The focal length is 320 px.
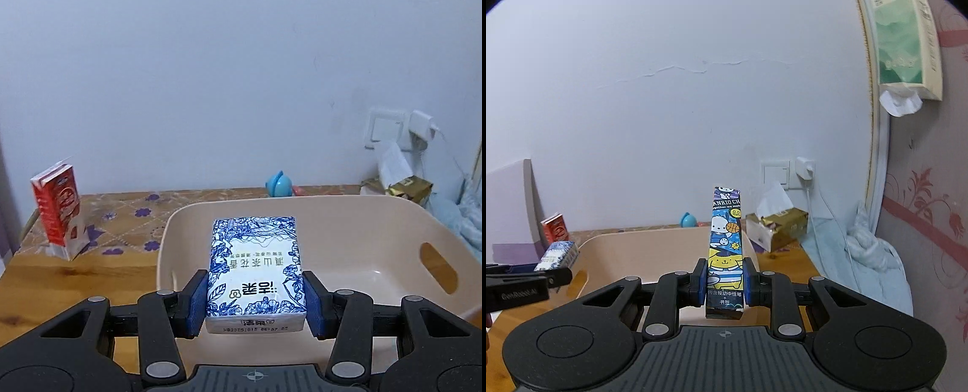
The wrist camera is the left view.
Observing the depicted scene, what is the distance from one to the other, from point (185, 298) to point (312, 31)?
54.5cm

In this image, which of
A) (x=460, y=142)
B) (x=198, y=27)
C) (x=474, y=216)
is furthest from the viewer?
(x=460, y=142)

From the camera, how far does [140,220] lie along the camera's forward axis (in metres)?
0.511

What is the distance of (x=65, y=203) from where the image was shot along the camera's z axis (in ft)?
1.271

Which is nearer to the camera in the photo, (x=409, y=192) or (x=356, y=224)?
(x=356, y=224)

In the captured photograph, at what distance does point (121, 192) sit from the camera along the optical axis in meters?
0.606

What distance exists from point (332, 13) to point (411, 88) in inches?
9.49

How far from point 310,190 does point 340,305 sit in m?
0.548

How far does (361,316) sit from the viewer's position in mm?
83

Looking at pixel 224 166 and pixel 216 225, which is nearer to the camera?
pixel 216 225

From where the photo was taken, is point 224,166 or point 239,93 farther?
point 224,166

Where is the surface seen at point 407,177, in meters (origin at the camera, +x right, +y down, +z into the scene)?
(0.317, -0.036, 0.541)

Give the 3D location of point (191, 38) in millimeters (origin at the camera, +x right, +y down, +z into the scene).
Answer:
(-87, -271, 493)

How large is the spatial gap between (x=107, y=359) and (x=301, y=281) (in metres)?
0.093

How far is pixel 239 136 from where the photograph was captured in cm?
58.8

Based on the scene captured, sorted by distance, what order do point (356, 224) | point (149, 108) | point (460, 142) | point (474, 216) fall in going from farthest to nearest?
point (460, 142)
point (474, 216)
point (149, 108)
point (356, 224)

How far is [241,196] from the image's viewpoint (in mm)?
604

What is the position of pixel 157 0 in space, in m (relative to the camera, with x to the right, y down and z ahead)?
(-0.146, -0.333, 0.451)

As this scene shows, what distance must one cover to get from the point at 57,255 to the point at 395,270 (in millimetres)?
484

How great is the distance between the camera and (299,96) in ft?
1.860

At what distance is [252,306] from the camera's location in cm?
12.6

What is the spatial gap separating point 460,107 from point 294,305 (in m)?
0.760

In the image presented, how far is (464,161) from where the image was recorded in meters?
0.689
